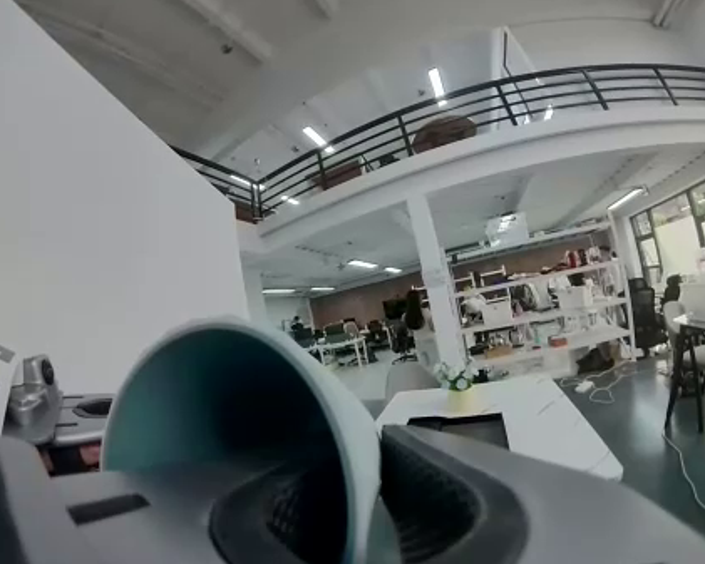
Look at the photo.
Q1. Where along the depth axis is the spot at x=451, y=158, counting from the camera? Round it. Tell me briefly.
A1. The spot at x=451, y=158 appears at a camera distance of 251 cm.

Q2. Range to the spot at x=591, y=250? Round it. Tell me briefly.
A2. The distance from the camera to the spot at x=591, y=250 is 209 cm.

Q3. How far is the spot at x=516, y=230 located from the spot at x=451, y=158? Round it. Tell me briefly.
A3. The spot at x=516, y=230 and the spot at x=451, y=158 are 107 cm apart.

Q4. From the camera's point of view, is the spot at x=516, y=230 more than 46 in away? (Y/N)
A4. Y

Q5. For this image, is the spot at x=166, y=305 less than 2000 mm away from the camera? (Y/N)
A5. Y

